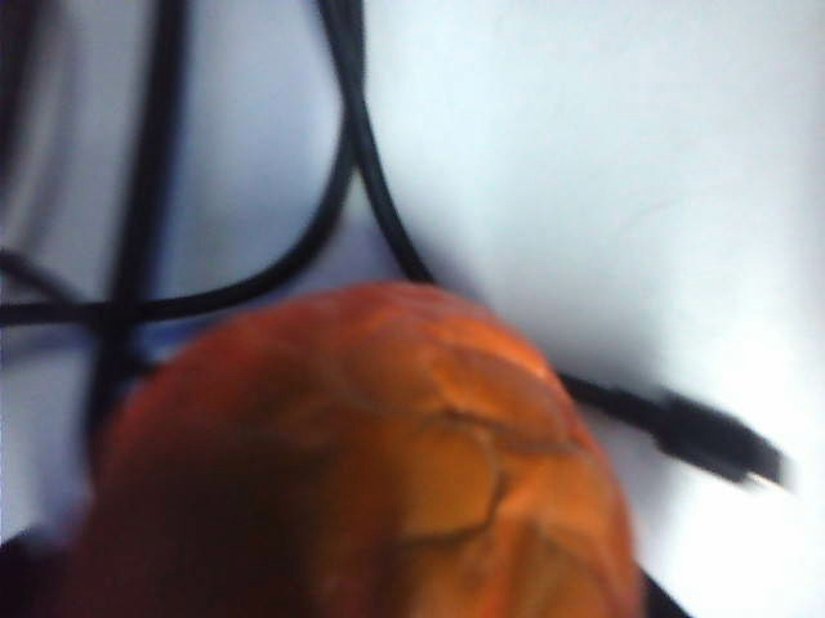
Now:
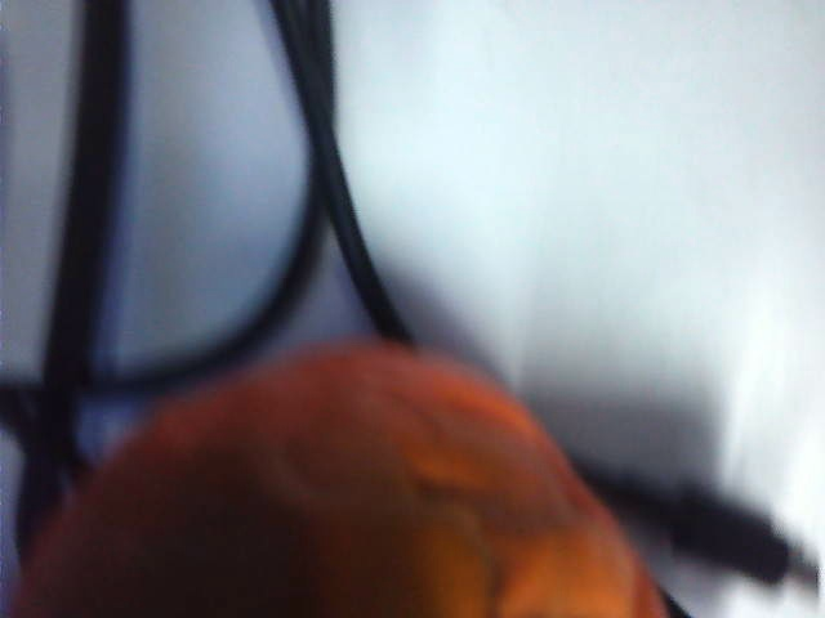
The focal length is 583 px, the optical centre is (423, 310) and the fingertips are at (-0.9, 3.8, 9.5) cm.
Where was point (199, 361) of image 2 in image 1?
[240, 295]
